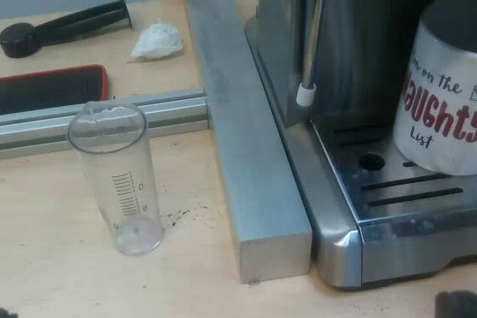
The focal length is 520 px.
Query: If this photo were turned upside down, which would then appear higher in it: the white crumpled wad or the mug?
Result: the mug
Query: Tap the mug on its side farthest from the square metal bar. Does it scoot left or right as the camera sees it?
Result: left
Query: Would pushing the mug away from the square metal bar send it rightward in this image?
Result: yes
